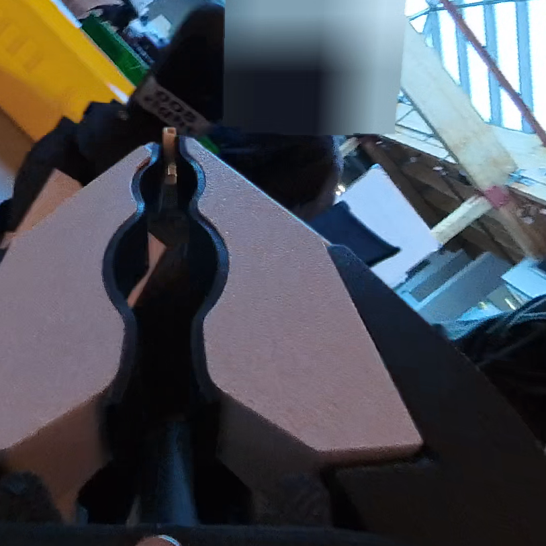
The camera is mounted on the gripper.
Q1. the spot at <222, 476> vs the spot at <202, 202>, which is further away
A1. spot at <222, 476>

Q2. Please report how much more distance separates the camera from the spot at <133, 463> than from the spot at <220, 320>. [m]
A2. 0.231

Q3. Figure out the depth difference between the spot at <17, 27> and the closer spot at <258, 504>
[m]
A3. 0.382

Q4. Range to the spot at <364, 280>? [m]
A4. 0.094

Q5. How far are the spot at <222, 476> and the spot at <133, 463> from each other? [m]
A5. 0.057

